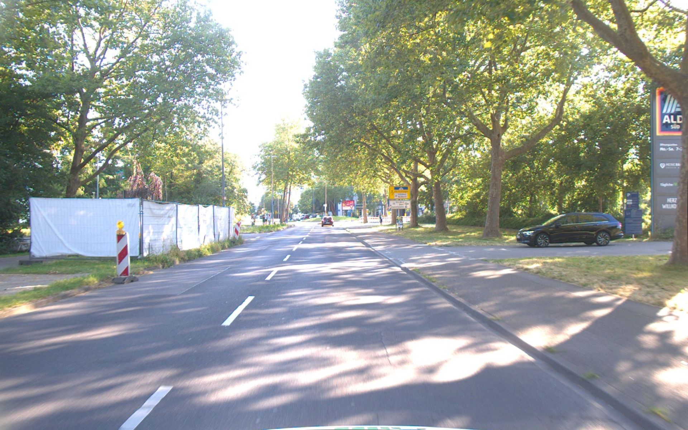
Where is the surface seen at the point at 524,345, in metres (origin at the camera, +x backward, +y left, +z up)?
(-7.40, -2.24, -1.63)

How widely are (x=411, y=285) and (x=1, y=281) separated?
35.1ft

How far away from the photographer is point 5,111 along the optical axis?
28288mm

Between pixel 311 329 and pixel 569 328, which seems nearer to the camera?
pixel 569 328

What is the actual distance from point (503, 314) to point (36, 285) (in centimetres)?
1157

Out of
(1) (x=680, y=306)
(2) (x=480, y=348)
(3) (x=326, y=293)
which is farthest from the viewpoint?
(3) (x=326, y=293)

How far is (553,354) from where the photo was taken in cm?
681

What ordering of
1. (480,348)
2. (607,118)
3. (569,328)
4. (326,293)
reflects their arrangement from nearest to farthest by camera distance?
(480,348), (569,328), (326,293), (607,118)

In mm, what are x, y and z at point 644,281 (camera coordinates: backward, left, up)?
(-12841, -6551, -1482)

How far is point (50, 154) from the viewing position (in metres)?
32.0

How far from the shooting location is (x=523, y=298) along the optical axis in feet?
37.4

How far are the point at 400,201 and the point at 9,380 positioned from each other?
151 feet

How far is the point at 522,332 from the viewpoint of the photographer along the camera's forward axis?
8.14 metres

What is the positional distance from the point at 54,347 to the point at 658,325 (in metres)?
8.46

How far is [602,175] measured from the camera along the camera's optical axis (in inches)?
1336

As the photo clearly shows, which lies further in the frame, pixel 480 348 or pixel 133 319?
pixel 133 319

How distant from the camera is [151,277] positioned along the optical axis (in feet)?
54.9

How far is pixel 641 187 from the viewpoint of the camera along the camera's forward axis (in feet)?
116

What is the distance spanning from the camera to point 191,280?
626 inches

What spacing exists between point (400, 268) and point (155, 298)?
907 cm

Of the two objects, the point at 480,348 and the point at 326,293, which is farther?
the point at 326,293

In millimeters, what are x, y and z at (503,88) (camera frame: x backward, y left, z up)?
(-29370, -7791, 5955)

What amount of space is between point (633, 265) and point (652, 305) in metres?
8.21
